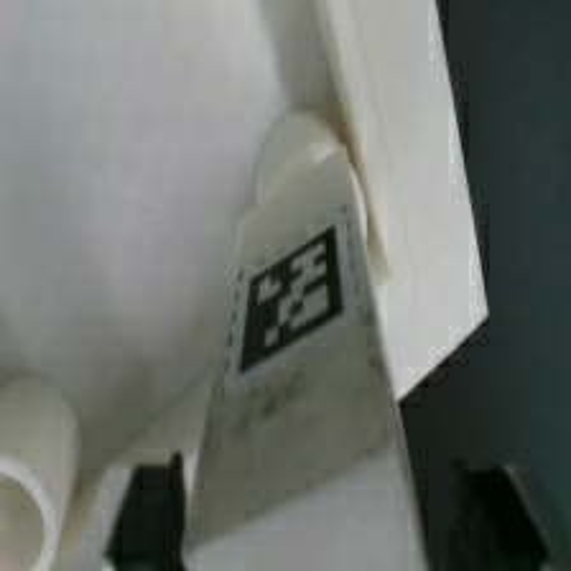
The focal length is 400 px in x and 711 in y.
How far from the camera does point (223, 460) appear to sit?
6.7 cm

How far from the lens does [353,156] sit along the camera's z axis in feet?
0.407

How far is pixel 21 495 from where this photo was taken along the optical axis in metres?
0.147

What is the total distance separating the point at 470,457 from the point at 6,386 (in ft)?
0.642

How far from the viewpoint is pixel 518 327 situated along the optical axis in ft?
0.580

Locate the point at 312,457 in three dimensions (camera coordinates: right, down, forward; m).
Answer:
(0.003, 0.015, 0.059)

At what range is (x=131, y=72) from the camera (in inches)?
5.10

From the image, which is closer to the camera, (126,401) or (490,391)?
(126,401)

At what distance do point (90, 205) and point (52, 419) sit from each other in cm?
4.7

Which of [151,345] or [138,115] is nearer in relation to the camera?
[138,115]

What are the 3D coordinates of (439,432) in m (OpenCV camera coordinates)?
(0.069, 0.039, 0.185)

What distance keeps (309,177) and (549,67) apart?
0.345 ft

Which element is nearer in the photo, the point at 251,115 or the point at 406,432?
the point at 251,115

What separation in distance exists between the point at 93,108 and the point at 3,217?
0.125ft

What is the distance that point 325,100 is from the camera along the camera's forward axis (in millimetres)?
139

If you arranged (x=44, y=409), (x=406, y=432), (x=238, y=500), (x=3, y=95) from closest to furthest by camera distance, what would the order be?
(x=238, y=500) → (x=3, y=95) → (x=44, y=409) → (x=406, y=432)

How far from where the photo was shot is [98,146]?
0.438 feet

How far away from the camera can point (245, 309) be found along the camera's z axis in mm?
88

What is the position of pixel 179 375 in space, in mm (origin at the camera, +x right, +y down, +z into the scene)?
(-43, 21, 157)

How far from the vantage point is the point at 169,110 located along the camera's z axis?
0.439ft

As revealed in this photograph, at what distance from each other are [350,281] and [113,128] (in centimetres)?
9.4

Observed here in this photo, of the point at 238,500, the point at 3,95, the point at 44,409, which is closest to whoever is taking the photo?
the point at 238,500
